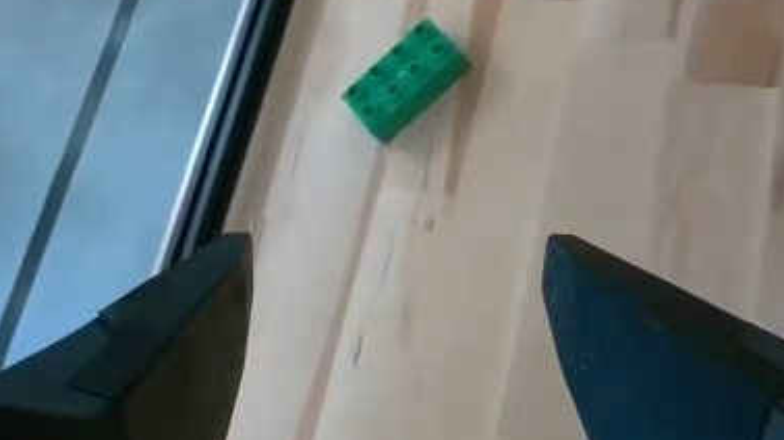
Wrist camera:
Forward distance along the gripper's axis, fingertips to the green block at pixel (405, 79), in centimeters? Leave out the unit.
25.5
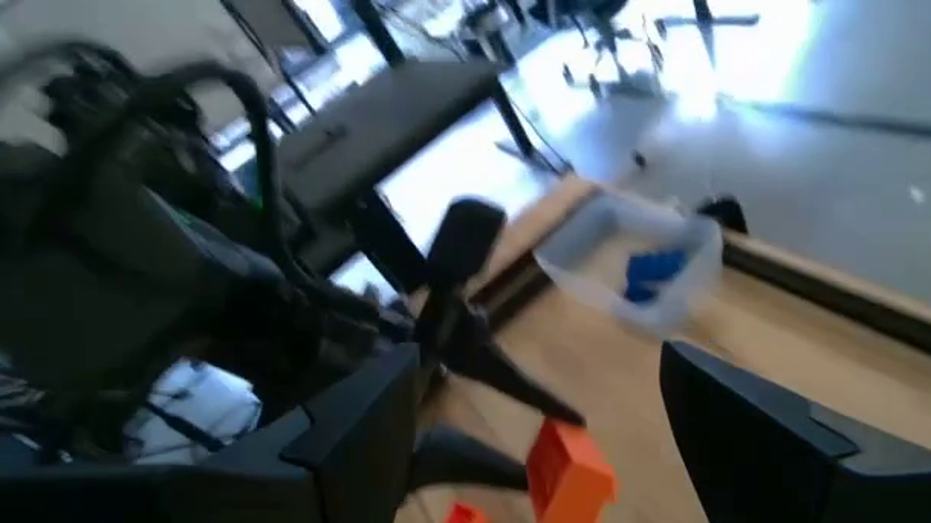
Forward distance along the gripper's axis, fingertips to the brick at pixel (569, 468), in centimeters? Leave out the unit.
7.0
